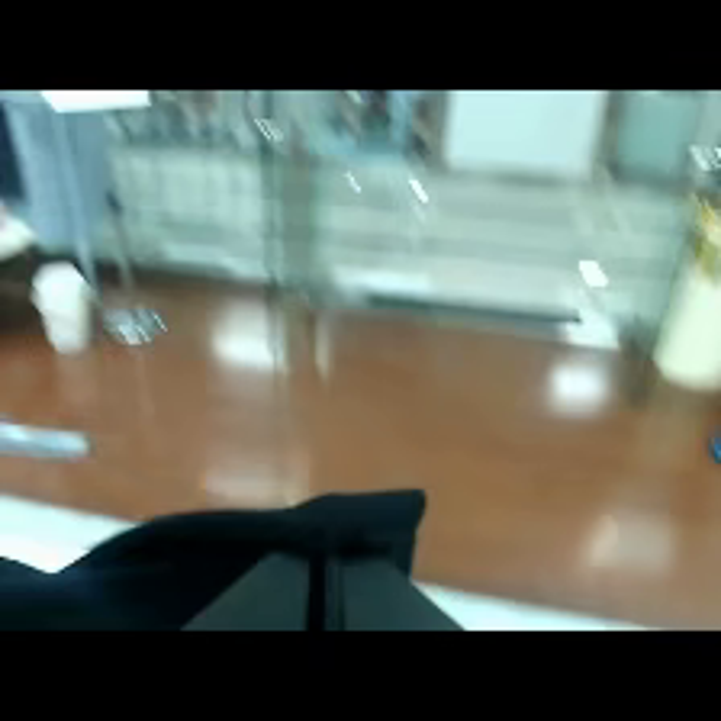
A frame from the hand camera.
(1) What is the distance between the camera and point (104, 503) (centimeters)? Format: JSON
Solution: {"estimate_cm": 110.0}
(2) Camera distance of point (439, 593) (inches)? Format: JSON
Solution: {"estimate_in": 37.7}
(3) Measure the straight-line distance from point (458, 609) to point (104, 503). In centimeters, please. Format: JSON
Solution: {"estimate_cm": 53.4}
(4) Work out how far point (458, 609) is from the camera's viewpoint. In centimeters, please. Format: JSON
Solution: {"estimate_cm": 93.4}
